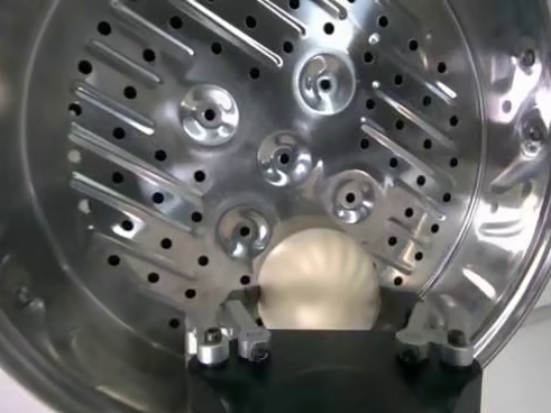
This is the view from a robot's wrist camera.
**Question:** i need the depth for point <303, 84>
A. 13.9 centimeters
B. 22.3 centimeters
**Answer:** B.

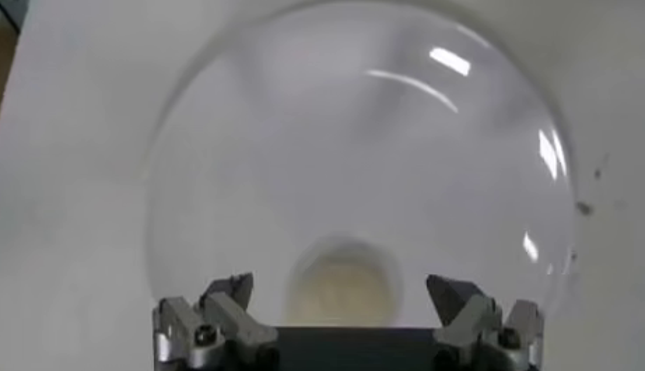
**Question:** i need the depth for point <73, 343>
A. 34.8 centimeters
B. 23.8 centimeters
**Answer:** A.

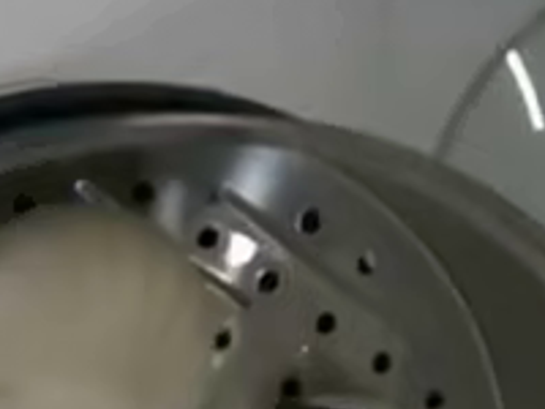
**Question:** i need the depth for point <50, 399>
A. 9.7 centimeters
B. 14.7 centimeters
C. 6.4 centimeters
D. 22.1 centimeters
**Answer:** D.

